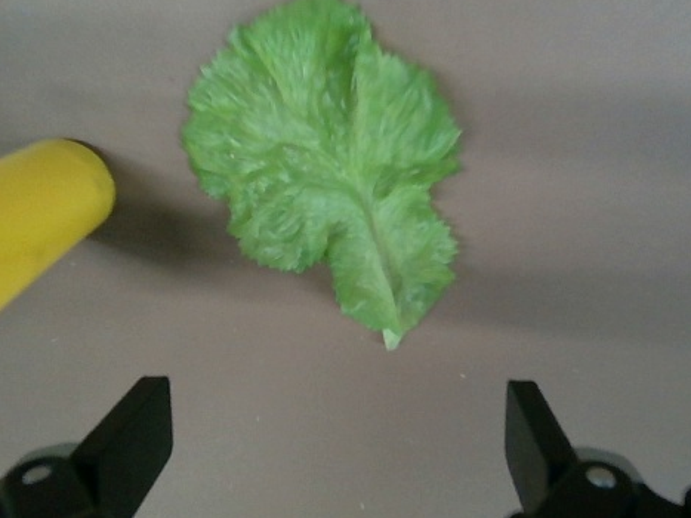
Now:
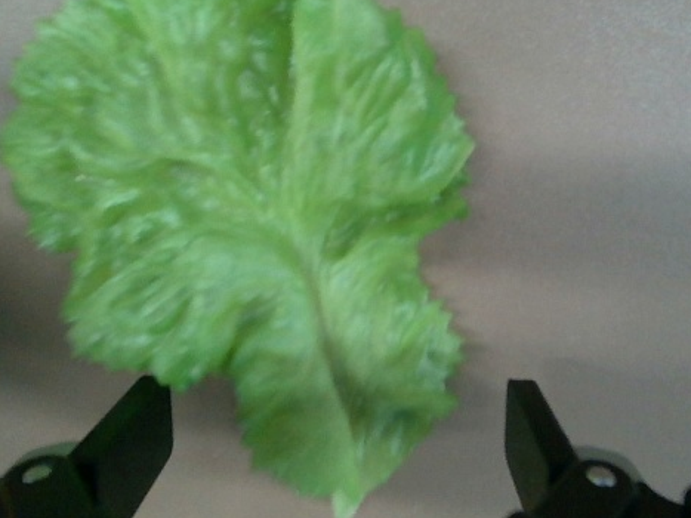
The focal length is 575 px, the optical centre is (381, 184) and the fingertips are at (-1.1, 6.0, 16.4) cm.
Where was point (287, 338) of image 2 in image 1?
[356, 243]
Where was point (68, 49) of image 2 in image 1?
[222, 81]
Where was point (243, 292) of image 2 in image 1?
[332, 218]
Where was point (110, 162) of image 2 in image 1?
[251, 147]
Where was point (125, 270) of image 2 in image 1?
[262, 208]
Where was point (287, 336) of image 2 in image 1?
[356, 242]
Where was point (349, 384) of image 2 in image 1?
[391, 269]
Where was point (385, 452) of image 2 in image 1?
[414, 308]
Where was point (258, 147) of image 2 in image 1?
[335, 135]
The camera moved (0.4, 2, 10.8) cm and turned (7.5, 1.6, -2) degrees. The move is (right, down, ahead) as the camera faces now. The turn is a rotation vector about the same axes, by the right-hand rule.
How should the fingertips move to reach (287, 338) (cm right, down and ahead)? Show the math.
Match in image 1: (356, 243)
Lens distortion: small
Corrected for the turn = (356, 243) rotated by (-7.5, -1.6, 2) degrees = (336, 319)
Parallax in x = 336 − 287 = 49 px
Pixels from centre = 336 − 381 = -45 px
Depth = (focal length × move right − pixels from centre × move ahead) / parallax = (575 × 0.4 − (-45) × 10.8) / 49 = (230 − (-486)) / 49 = 716 / 49 = 14.6 cm
Right of the camera = (x − centre x) × depth / focal length = (287 − 381) × 14.6 / 575 = -2.4 cm
Down from the camera = (y − centre y) × depth / focal length = (338 − 184) × 14.6 / 575 = 3.9 cm
From the fingertips = (right, down, depth) − fingertips = (-2.4, 3.9, 14.6) − (-1.1, 6.0, 16.4) = (-1.3, -2.1, -1.8) cm
Between the fingers? no
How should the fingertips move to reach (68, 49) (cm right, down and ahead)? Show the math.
Match in image 1: (222, 81)
Lens distortion: small
Corrected for the turn = (222, 81) rotated by (-7.5, -1.6, 2) degrees = (210, 151)
Parallax in x = 210 − 68 = 142 px
Pixels from centre = 210 − 381 = -171 px
Depth = (focal length × move right − pixels from centre × move ahead) / parallax = (575 × 0.4 − (-171) × 10.8) / 142 = (230 − (-1846.8)) / 142 = 2076.8 / 142 = 14.6 cm
Right of the camera = (x − centre x) × depth / focal length = (68 − 381) × 14.6 / 575 = -7.9 cm
Down from the camera = (y − centre y) × depth / focal length = (49 − 184) × 14.6 / 575 = -3.4 cm
From the fingertips = (right, down, depth) − fingertips = (-7.9, -3.4, 14.6) − (-1.1, 6.0, 16.4) = (-6.8, -9.4, -1.8) cm
Between the fingers? no
